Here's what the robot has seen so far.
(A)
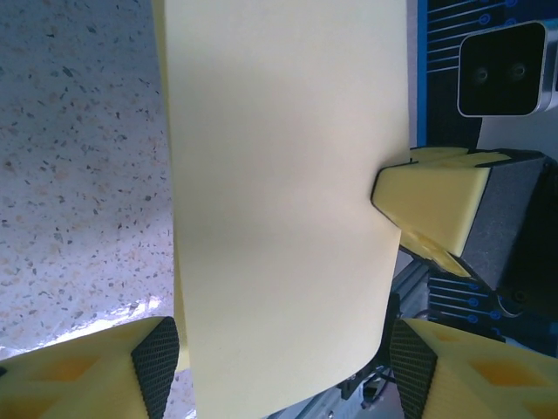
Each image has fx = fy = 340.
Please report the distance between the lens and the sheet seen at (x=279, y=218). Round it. 12cm
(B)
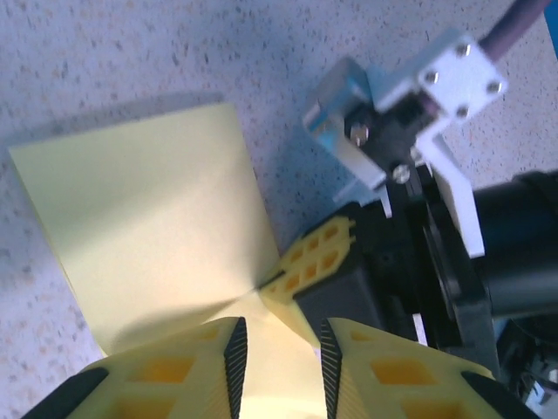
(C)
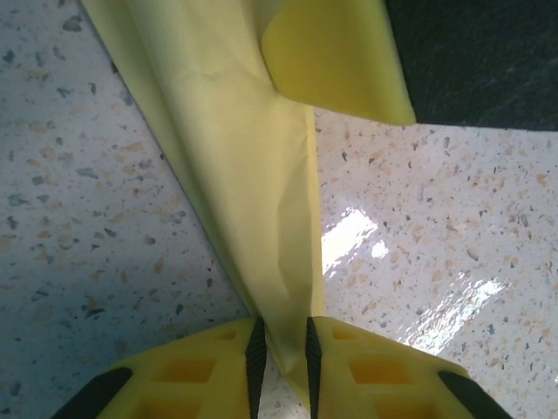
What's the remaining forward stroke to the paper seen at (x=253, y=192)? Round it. 1cm
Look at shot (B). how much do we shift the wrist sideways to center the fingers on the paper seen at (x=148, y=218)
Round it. 6cm to the left
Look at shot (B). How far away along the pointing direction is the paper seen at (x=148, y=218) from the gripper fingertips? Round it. 7cm
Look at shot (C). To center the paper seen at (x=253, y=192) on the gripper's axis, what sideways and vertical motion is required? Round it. 1cm to the left, 4cm up
